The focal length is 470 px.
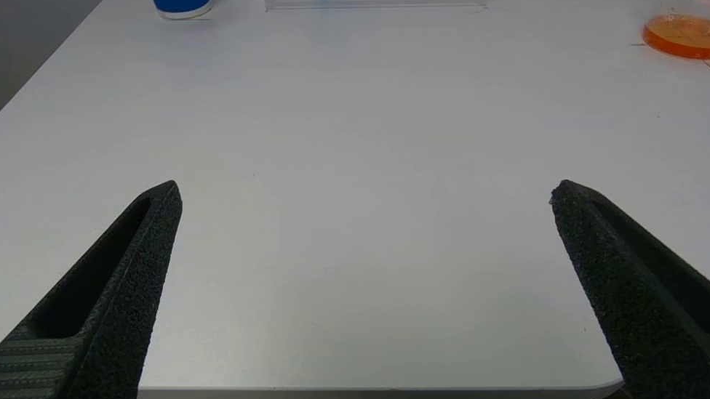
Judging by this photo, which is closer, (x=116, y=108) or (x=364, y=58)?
(x=116, y=108)

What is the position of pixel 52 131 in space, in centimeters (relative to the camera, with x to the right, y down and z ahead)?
(-22.6, -5.1, 33.6)

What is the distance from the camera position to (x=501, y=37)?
43.1 cm

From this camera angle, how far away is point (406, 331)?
226 mm

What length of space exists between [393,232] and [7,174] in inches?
10.28

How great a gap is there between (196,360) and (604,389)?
18.4 centimetres

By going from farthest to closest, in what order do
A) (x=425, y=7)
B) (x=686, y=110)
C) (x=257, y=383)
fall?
(x=425, y=7) > (x=686, y=110) > (x=257, y=383)

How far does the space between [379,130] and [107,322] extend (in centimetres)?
27.4

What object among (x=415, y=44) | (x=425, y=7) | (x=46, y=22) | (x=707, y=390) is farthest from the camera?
(x=46, y=22)

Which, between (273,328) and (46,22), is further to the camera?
(46,22)

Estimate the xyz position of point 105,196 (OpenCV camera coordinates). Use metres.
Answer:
(-0.158, -0.002, 0.289)

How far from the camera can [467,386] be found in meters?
0.208

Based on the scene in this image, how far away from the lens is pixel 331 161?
0.311 metres

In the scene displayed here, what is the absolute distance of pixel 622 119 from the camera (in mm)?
347

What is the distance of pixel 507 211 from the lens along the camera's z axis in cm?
28.1

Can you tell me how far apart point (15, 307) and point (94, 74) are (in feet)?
0.768

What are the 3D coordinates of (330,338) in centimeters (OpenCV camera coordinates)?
(-1.2, 6.6, 22.3)

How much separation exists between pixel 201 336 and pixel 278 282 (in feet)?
0.154

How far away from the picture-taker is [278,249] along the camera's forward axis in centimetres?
26.0

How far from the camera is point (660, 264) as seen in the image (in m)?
0.092

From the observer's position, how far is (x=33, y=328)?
0.072 metres

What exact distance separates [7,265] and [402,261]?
221 millimetres
